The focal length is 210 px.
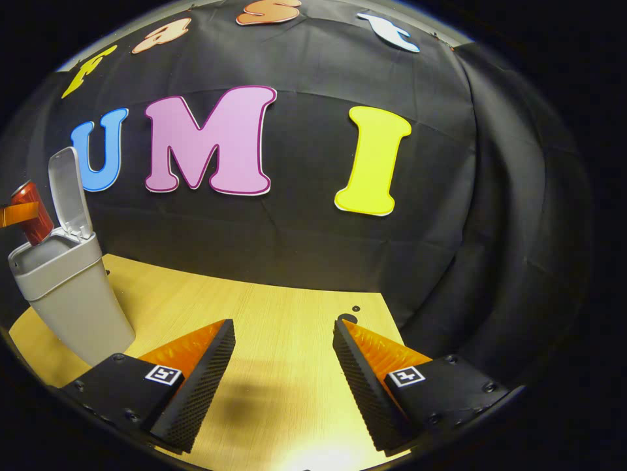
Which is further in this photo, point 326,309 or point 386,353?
point 326,309

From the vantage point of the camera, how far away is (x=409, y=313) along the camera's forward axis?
0.75m

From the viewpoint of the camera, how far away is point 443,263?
0.63m

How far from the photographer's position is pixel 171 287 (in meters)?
0.51

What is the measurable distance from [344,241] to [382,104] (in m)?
0.43

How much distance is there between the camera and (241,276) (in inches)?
24.07

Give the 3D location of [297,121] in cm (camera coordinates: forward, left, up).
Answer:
(40.0, 2.4, 28.9)

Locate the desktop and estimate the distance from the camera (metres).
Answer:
(276, 353), 0.381 metres

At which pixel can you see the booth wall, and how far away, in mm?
(283,235), 541 mm

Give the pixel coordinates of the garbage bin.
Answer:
(70, 294)

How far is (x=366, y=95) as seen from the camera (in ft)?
1.27

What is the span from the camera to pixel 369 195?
0.50 m

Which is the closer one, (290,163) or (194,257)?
(290,163)

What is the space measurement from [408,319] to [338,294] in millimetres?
402

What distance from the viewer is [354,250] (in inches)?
22.85

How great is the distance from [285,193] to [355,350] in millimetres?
434

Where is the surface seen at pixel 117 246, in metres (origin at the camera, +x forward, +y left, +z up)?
(0.517, 0.719, -0.043)

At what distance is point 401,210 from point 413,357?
1.655 feet

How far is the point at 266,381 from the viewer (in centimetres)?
30.3

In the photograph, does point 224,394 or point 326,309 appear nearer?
point 224,394
